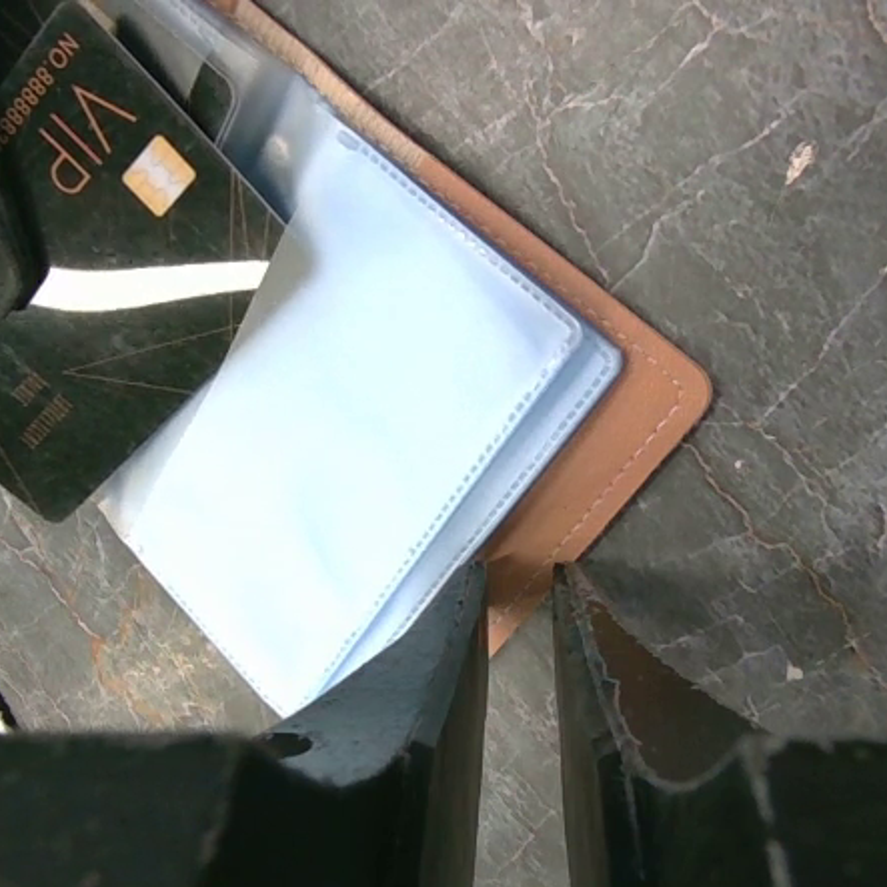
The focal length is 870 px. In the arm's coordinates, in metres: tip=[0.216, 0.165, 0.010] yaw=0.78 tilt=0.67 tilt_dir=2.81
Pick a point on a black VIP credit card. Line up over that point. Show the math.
Black VIP credit card: at (47, 389)
Going straight down, the gripper lands at: (524, 574)
Offset right in the image ≈ -0.091 m
Offset up in the image ≈ 0.029 m
Image right, in the arm's axes = (cos(yaw), sin(yaw)) = (cos(0.78), sin(0.78)) = (0.711, 0.703)
Image up, in the arm's axes = (-sin(yaw), cos(yaw)) = (-0.703, 0.711)
Move = offset right · image right + offset up · image up = -0.091 · (0.711, 0.703) + 0.029 · (-0.703, 0.711) = (-0.085, -0.043) m
New position = tip + move = (0.216, 0.165) + (-0.085, -0.043) = (0.131, 0.122) m
Length of the move = √((-0.085)² + (-0.043)²) = 0.095 m
Lined up already (within 0.02 m)? 0.095 ≥ 0.02, so no
